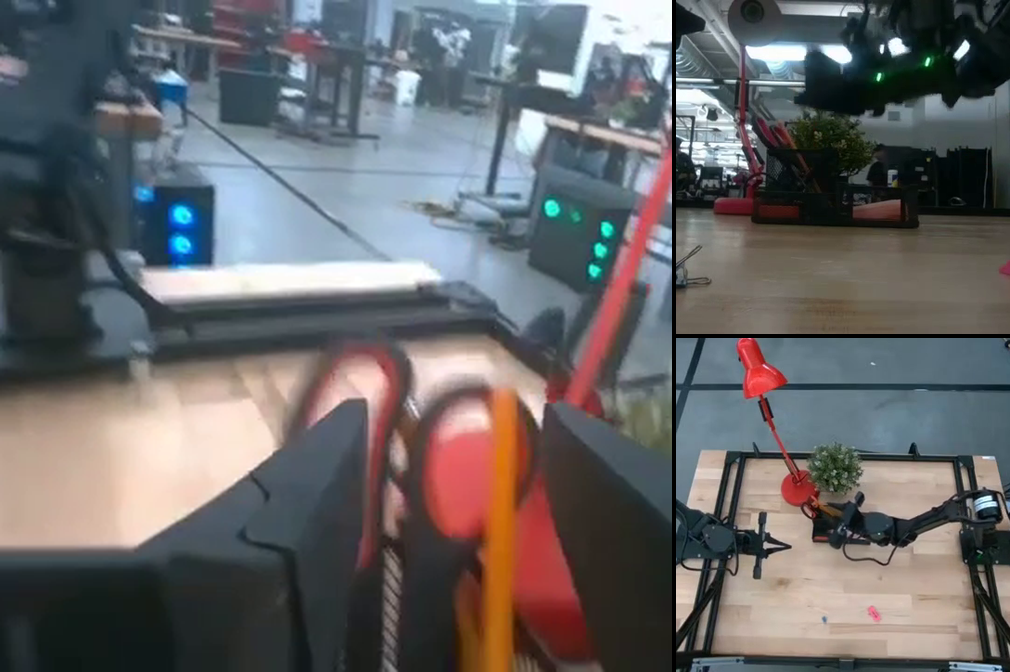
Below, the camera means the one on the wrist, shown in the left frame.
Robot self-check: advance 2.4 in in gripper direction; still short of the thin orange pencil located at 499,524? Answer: No.
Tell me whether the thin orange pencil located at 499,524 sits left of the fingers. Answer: No.
